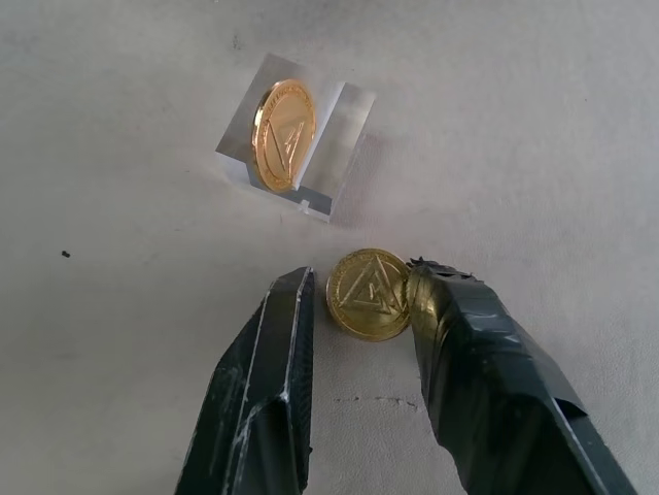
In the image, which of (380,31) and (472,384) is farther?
(380,31)

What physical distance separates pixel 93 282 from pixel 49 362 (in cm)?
2.1

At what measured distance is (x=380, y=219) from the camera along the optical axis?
11.0cm

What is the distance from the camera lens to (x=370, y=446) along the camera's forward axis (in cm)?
9.5

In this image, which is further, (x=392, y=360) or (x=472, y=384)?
(x=392, y=360)

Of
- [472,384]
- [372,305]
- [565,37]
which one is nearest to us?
[472,384]

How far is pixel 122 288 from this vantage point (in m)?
0.102

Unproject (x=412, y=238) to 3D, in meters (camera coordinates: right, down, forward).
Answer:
(0.024, -0.002, 0.109)

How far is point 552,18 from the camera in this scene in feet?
0.418

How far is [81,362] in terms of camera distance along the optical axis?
0.319 feet

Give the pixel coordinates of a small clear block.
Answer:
[324, 166]

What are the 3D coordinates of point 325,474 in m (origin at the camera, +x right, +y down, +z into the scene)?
(0.000, 0.052, 0.093)

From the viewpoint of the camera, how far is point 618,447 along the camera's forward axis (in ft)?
0.320

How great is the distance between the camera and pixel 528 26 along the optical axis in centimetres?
12.6

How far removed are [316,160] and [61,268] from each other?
0.071 metres

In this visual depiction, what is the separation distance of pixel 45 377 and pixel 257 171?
71mm

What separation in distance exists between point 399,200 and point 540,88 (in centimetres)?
5.8

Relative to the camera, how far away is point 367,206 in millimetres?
111
